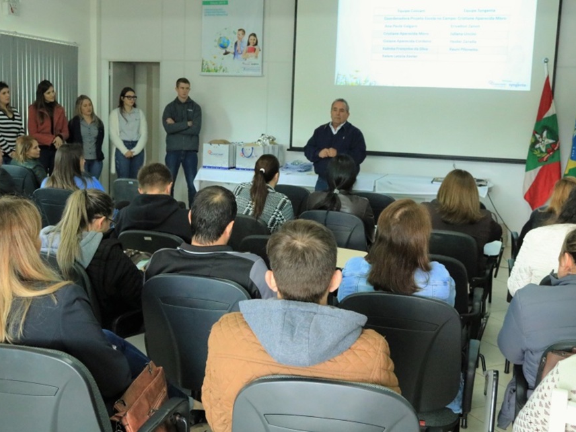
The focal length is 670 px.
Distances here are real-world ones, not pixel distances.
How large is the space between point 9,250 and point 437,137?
604 centimetres

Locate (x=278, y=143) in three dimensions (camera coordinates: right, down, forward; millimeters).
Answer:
(-114, -859, 7949)

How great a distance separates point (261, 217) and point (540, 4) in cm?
427

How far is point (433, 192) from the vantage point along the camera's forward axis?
6.60 meters

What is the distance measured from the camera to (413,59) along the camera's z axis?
7141 mm

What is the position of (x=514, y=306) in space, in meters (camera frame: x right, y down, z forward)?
(0.79, 0.31, 2.34)

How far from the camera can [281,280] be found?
68.1 inches

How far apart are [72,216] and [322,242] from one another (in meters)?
1.34

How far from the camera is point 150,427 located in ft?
5.89

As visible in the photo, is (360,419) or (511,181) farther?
(511,181)

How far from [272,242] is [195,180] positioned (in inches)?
222

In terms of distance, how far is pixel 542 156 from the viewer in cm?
675

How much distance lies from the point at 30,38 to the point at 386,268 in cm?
633

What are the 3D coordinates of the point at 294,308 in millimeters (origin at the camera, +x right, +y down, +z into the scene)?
(15, 215, 1563)

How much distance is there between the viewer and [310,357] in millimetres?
1507

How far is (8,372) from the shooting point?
1.56 m

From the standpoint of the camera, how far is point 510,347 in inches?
93.1

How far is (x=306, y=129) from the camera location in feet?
25.4

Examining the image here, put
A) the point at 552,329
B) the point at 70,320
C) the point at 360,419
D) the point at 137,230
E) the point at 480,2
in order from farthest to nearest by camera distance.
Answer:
the point at 480,2 > the point at 137,230 > the point at 552,329 > the point at 70,320 > the point at 360,419

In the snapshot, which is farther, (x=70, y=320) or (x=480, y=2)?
(x=480, y=2)

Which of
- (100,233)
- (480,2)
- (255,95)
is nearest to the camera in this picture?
(100,233)

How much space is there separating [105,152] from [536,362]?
7339mm
